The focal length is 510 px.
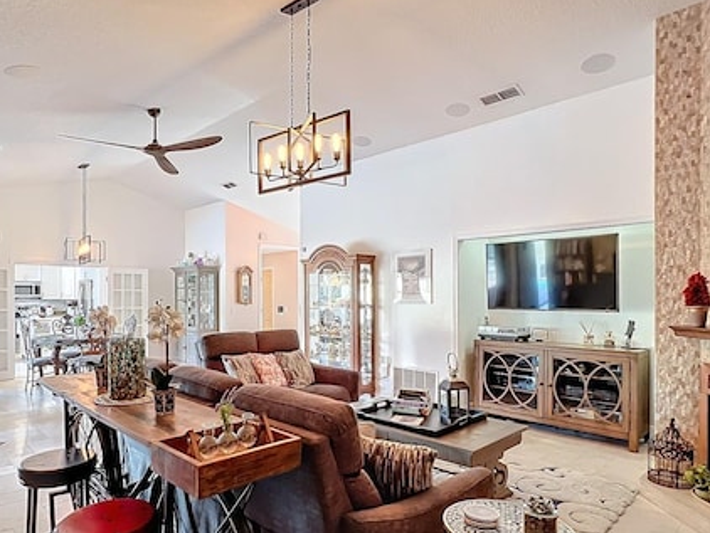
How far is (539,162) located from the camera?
5.38 metres

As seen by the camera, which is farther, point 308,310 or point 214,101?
point 308,310

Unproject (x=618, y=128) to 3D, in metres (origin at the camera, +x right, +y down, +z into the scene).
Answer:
(2.30, -1.20, 4.87)

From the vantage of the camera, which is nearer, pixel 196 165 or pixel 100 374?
pixel 100 374

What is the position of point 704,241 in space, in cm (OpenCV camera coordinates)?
(238, -15, 379)

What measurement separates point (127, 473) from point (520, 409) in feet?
13.5

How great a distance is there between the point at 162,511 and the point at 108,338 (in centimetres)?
94

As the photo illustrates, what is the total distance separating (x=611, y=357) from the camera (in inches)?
194

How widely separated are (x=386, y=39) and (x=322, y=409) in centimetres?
315

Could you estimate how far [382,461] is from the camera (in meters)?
2.06

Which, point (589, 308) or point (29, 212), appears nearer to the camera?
point (589, 308)

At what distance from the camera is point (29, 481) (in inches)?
83.9

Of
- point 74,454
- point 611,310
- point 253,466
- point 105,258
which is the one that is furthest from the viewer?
point 105,258

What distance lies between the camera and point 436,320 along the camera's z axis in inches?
242

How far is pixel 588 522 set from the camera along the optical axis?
324 centimetres

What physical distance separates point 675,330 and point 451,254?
8.72 feet

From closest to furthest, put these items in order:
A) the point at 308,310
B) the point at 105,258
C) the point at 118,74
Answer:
the point at 118,74, the point at 308,310, the point at 105,258

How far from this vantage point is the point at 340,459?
1.84 meters

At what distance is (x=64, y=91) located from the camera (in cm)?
429

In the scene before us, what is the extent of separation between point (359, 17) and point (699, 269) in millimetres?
2958

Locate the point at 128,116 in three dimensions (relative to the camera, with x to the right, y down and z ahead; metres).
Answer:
(-2.36, -1.54, 5.23)

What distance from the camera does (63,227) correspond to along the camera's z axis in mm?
8376

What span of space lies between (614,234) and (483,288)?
4.90ft
